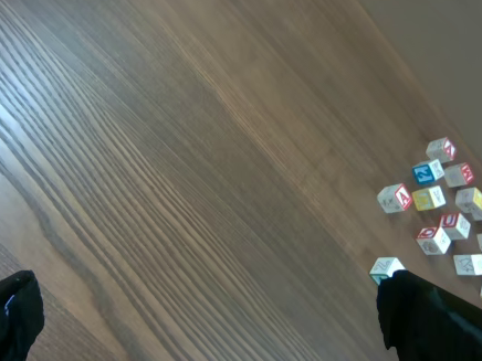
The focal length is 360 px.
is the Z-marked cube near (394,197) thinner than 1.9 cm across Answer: nope
